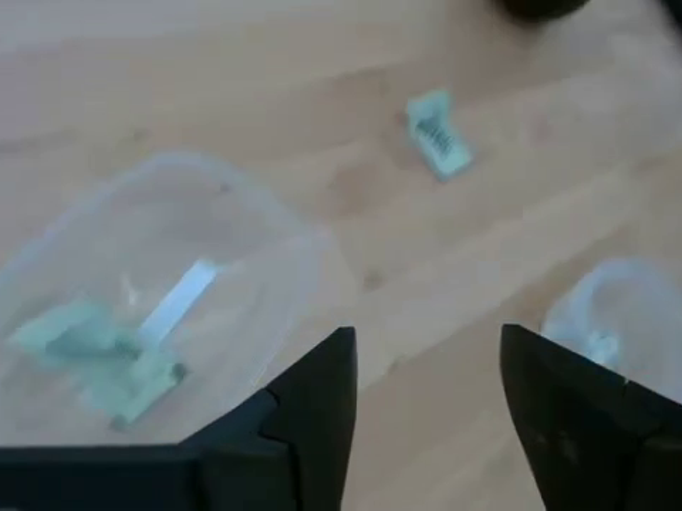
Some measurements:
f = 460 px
Give me the depth of the point at 652,312. Use m. Digits only. 0.35
Give the 3D distance separating the point at 374,460 and the point at 110,429. Use m. Digits only. 0.12
Checking: how far is the point at 110,429 from my camera right now (m)? Digits only. 0.20
